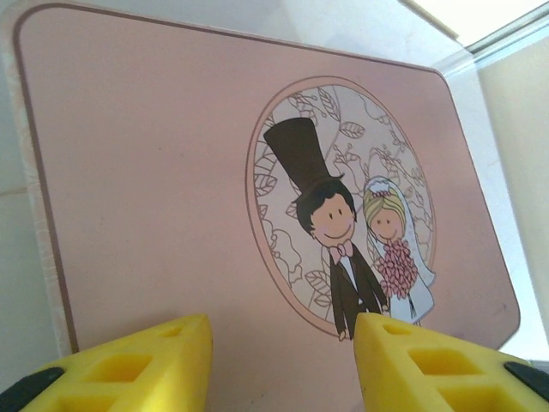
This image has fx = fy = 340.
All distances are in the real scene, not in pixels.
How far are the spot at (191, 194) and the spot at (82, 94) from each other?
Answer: 4.5 cm
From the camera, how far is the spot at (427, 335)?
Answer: 7.5 cm
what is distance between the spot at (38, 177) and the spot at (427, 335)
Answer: 10.8 cm
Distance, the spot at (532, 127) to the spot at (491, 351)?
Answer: 68.4 cm
